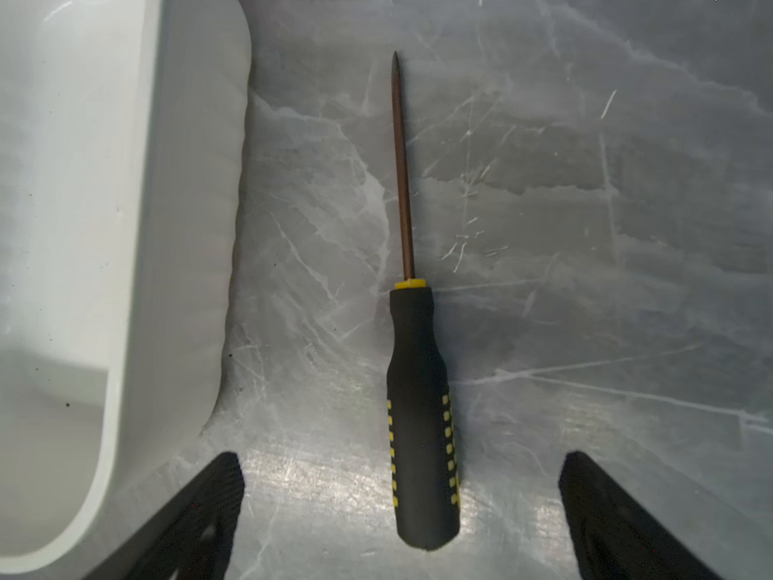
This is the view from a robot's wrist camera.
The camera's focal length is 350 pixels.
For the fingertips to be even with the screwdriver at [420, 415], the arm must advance 3.3 centimetres.
